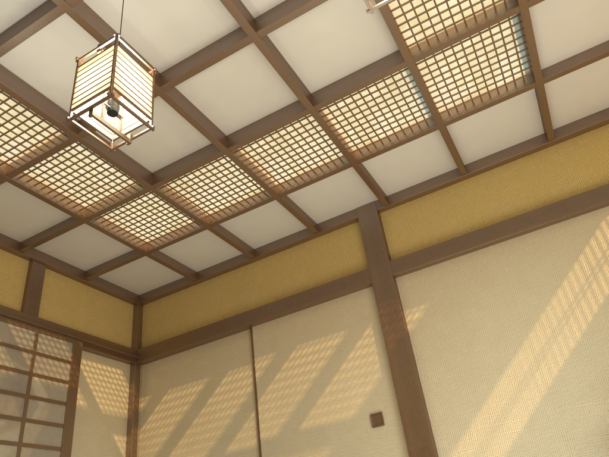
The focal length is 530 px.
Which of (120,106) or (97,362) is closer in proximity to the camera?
(120,106)

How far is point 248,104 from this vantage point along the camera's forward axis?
3695 millimetres

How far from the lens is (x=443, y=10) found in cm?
319

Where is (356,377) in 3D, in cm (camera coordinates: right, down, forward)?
(42, 121, 428)

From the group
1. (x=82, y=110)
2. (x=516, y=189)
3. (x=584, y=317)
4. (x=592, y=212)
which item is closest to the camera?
(x=82, y=110)

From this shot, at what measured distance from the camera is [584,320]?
12.0ft

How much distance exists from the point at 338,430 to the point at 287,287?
139 centimetres

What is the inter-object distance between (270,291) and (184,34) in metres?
2.63

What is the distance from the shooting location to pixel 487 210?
14.2 feet

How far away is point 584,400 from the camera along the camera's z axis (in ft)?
11.3

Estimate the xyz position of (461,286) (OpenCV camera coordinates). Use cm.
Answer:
(124, 46, 417)

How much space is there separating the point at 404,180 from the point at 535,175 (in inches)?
41.5

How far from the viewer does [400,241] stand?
15.1ft

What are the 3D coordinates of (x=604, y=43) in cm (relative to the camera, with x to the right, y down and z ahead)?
(202, -125, 356)

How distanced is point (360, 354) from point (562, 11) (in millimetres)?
2859

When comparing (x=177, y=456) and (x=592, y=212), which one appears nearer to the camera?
(x=592, y=212)

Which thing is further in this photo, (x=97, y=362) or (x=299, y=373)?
(x=97, y=362)

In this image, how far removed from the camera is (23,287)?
463 centimetres

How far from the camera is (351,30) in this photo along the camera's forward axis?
3.28 metres

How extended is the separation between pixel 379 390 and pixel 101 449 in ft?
8.53

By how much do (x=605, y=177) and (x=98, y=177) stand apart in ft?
12.7

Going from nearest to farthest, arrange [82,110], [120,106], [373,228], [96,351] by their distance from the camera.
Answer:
1. [82,110]
2. [120,106]
3. [373,228]
4. [96,351]

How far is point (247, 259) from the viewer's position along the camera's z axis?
208 inches
